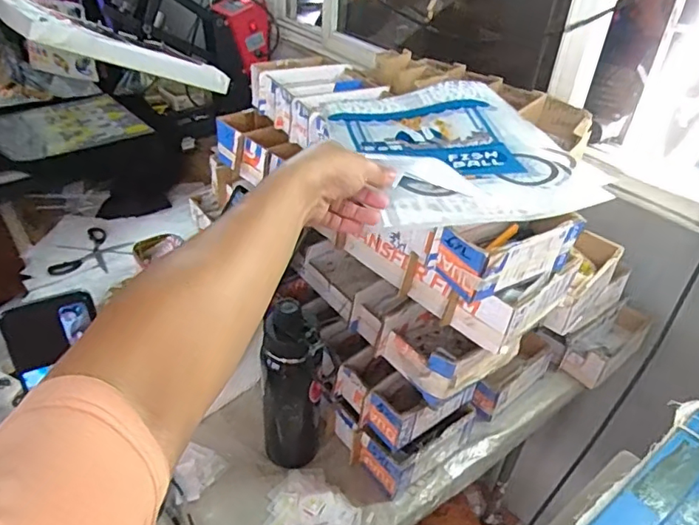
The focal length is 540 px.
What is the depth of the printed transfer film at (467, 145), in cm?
71.1
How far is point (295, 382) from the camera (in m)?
0.679
